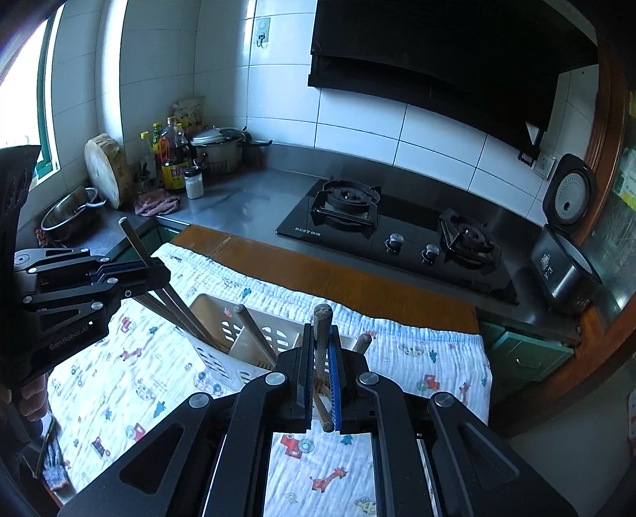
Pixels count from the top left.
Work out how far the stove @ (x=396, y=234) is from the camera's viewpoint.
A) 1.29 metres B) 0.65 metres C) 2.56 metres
B
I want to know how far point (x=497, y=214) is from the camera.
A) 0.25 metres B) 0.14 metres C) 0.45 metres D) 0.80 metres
D
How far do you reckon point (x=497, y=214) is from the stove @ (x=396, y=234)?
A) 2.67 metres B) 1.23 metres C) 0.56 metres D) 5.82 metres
C
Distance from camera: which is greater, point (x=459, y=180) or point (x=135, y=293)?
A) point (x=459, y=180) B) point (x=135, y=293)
A
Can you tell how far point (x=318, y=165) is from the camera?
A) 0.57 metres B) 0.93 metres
B
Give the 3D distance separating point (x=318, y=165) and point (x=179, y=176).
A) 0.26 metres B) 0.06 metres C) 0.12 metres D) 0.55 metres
D
